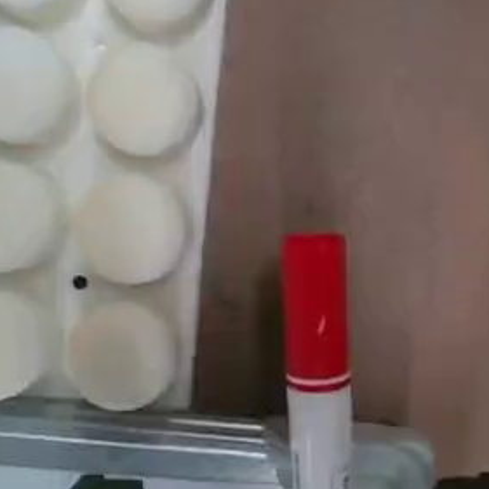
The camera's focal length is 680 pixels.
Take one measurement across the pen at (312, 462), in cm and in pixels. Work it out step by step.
True size ~ 1.4 cm
Edge pixels: (292, 463), (348, 461)
Size in the image = sqrt((348 - 292)**2 + (463 - 461)**2) = 56 px
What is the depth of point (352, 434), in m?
0.181
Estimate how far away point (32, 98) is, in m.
0.159
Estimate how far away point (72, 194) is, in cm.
16.8
